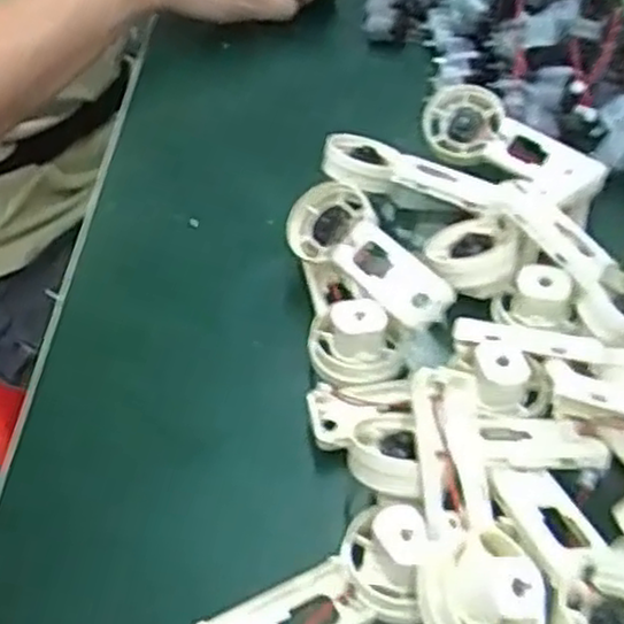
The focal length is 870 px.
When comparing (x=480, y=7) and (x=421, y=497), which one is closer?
(x=421, y=497)

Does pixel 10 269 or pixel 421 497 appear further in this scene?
pixel 10 269

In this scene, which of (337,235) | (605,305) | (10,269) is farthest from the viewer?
(10,269)

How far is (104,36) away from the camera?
53.3 centimetres

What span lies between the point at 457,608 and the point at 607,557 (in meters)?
0.05

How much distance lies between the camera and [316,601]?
0.29 m

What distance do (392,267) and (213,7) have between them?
0.27 metres

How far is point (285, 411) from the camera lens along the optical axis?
0.35m

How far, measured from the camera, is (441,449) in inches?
11.60

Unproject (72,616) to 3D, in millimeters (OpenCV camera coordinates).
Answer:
(-94, 120, 335)

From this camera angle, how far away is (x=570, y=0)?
45.7cm

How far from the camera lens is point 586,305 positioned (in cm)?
34.9

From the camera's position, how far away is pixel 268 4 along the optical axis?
21.35 inches

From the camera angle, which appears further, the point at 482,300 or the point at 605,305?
the point at 482,300

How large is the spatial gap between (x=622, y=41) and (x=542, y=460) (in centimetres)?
23.5

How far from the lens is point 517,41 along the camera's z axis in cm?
45.8

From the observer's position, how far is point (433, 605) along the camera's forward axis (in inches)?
10.60

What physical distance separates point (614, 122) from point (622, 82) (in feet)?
0.08

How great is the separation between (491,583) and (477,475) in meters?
0.04

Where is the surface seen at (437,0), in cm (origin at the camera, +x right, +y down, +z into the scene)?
(7.5, -18.6, 52.4)

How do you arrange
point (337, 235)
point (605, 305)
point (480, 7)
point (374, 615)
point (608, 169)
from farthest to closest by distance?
1. point (480, 7)
2. point (608, 169)
3. point (337, 235)
4. point (605, 305)
5. point (374, 615)

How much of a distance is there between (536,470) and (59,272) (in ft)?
1.52

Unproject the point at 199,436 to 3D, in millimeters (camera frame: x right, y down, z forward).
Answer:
(-47, 52, 357)
